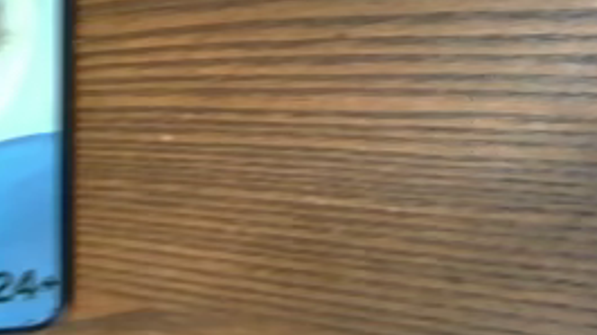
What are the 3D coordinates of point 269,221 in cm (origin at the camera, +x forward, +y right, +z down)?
(17.9, -0.8, 1.3)

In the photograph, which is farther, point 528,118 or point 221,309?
point 221,309

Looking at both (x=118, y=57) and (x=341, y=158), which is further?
(x=118, y=57)

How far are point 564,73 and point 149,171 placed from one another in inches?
4.08

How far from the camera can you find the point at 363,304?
0.170 m

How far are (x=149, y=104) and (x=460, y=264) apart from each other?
87 mm

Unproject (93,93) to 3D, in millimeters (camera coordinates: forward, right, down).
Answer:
(199, -57, -21)

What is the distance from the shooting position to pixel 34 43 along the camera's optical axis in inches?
7.58

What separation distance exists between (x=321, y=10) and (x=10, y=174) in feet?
0.318

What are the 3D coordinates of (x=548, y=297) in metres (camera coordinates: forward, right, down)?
(0.153, 0.049, 0.026)

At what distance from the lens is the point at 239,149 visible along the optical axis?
0.180m

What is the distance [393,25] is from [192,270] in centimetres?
8.1

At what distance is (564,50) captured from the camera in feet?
0.480

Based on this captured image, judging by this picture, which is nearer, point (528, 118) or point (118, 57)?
point (528, 118)

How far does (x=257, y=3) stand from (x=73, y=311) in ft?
0.349

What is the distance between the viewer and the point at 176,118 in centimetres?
18.7

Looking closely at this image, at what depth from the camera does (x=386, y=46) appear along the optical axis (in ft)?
0.529

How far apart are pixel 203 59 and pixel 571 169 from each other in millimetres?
88

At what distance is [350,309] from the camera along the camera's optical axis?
0.172m

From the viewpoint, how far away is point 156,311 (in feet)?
0.647

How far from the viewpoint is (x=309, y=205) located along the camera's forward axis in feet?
0.569
